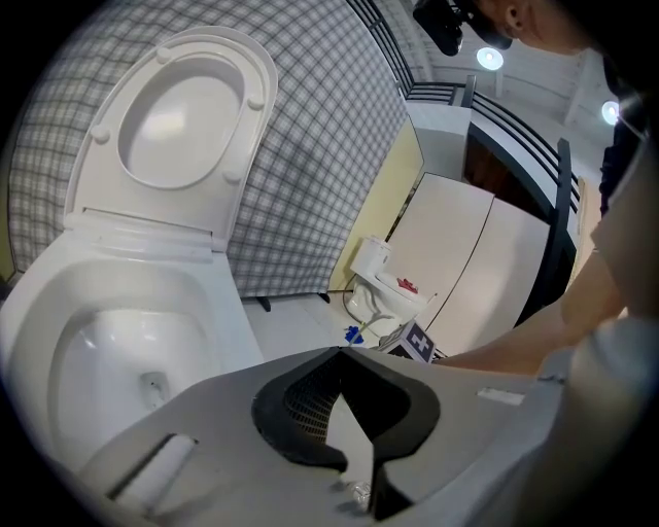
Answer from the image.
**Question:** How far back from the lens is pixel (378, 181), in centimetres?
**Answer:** about 113.2 centimetres

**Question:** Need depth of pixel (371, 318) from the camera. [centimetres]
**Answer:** about 125.7 centimetres

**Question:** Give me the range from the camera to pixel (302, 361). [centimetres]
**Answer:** about 8.2 centimetres

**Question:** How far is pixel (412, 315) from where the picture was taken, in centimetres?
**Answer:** about 110.4 centimetres

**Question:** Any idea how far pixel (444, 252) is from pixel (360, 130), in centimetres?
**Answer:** about 146.6 centimetres

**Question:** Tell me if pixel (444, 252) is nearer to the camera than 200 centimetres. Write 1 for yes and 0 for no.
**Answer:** 1

